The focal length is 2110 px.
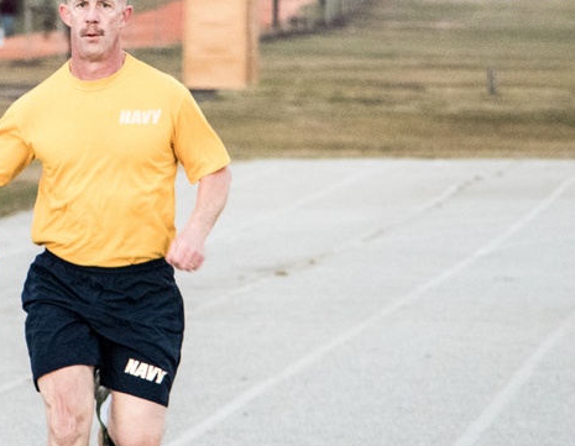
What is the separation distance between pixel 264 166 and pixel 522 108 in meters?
17.9

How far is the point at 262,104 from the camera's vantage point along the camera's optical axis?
44.3m

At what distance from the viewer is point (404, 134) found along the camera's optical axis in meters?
38.1

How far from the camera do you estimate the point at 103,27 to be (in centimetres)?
632

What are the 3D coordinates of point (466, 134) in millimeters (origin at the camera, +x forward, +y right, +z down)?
(38459, 3258, -1620)

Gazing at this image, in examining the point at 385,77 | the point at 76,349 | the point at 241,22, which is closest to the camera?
the point at 76,349

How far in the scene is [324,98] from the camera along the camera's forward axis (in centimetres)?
4715

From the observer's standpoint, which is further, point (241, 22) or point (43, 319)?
point (241, 22)

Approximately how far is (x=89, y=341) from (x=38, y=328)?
16 centimetres

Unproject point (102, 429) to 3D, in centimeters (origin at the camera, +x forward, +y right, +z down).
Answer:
(663, -58, 65)

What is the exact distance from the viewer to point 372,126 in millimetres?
39643

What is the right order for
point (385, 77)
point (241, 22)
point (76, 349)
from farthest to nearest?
point (385, 77) → point (241, 22) → point (76, 349)

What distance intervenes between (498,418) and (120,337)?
4.35 metres

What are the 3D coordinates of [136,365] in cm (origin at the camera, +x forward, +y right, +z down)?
(650, -46, 44)

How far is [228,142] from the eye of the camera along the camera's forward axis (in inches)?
1361

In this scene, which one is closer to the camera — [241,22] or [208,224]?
[208,224]

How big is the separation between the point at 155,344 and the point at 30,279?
438 millimetres

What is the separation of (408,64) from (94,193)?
6018 cm

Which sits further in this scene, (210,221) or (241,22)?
(241,22)

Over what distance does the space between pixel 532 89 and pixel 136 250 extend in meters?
47.4

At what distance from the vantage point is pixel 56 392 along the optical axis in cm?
639

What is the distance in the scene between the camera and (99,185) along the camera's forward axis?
253 inches

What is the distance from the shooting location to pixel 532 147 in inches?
1390
